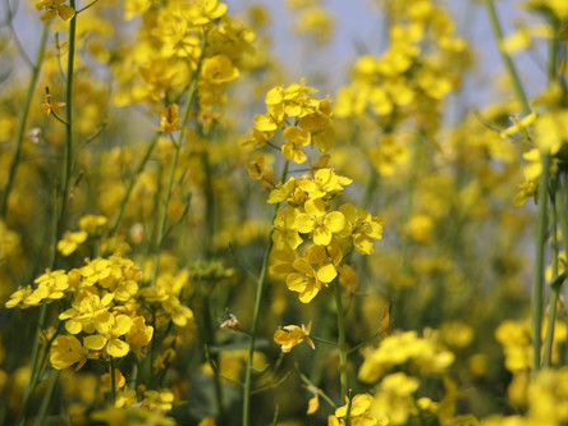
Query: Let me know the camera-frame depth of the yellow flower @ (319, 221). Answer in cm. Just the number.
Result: 30.5
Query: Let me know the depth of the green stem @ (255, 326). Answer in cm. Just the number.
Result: 34.3
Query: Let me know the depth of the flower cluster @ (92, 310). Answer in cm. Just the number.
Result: 31.8
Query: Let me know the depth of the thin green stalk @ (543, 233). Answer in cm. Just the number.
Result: 33.3
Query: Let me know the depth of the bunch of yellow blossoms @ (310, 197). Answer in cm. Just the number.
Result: 31.0
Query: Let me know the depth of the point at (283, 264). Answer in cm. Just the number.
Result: 32.3
